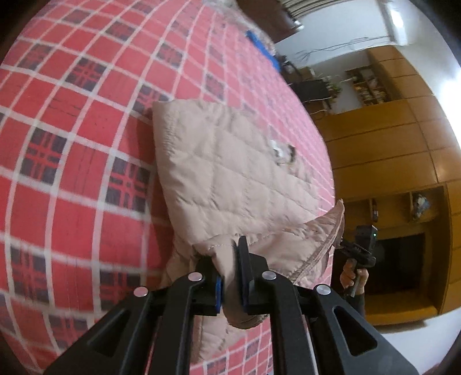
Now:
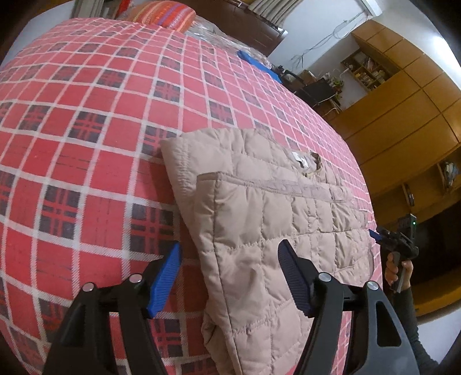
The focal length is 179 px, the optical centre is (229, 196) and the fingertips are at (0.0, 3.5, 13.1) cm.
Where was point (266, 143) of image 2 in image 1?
[250, 126]
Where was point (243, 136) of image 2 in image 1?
[230, 114]
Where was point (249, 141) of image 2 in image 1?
[234, 120]
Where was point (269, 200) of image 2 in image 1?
[240, 179]
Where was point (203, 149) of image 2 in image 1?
[191, 119]
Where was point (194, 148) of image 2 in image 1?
[183, 116]
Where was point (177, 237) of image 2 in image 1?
[150, 195]
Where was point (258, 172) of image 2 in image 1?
[235, 151]
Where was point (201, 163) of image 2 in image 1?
[188, 131]
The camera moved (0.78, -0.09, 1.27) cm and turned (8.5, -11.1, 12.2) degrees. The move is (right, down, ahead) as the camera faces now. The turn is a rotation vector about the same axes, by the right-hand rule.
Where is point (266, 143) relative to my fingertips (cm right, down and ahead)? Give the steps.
Match in image 1: (250, 126)
Lens distortion: small
With the camera's turn undone = (250, 126) rotated by (-8.5, 11.1, -12.2) degrees = (272, 147)
Disparity in x = 272 − 266 = 6 px, too small to triangulate
Estimated depth ≈ 26.6 cm
Right of the camera ≈ 5.8 cm
Down from the camera ≈ -8.2 cm
From the fingertips = (right, down, depth) − fingertips = (5.8, -8.2, 26.6) − (0.0, 3.5, 13.1) = (5.8, -11.7, 13.5) cm
Between the fingers? no
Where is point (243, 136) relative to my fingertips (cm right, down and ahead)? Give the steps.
Match in image 1: (230, 114)
Lens distortion: small
With the camera's turn undone = (230, 114) rotated by (-8.5, 11.1, -12.2) degrees = (250, 141)
Disparity in x = 250 − 243 = 7 px, too small to triangulate
Estimated depth ≈ 24.5 cm
Right of the camera ≈ 2.0 cm
Down from the camera ≈ -8.6 cm
From the fingertips = (right, down, depth) − fingertips = (2.0, -8.6, 24.5) − (0.0, 3.5, 13.1) = (2.0, -12.1, 11.4) cm
Between the fingers? no
